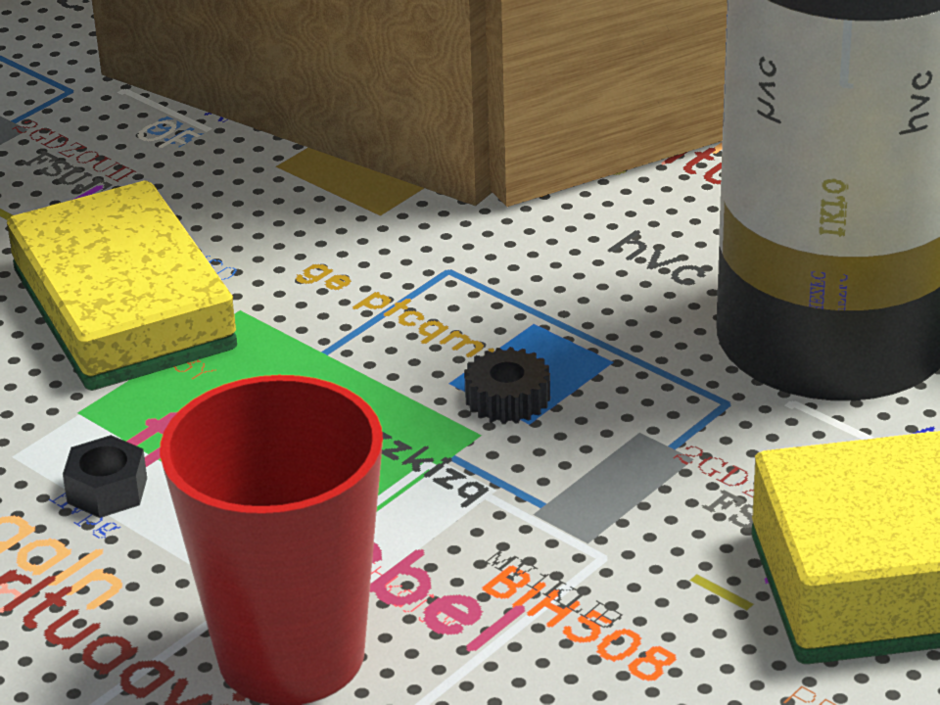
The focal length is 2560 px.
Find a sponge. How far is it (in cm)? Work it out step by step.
Location: (121, 284)
Edge pixels: (37, 307), (205, 258)
Apparent size = sqrt((205 - 37)**2 + (307 - 258)**2) = 175 px
True size ~ 6.7 cm
Depth = focal length * true size / apparent size = 2560 * 6.7 / 175 = 98.0 cm
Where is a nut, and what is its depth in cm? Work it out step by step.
Location: (105, 476)
Edge pixels: (63, 482), (146, 470)
Apparent size = sqrt((146 - 63)**2 + (482 - 470)**2) = 84 px
True size ~ 2.8 cm
Depth = focal length * true size / apparent size = 2560 * 2.8 / 84 = 85.3 cm
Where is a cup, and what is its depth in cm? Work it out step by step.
Location: (285, 556)
Edge pixels: (252, 377), (340, 689)
Apparent size = sqrt((340 - 252)**2 + (689 - 377)**2) = 324 px
True size ~ 10.2 cm
Depth = focal length * true size / apparent size = 2560 * 10.2 / 324 = 80.6 cm
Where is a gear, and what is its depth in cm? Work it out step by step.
Location: (507, 385)
Edge pixels: (465, 385), (549, 385)
Apparent size = 549 - 465 = 84 px
True size ~ 3.0 cm
Depth = focal length * true size / apparent size = 2560 * 3.0 / 84 = 91.4 cm
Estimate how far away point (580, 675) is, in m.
0.812
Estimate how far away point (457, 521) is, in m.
0.875
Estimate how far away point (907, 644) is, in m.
0.813
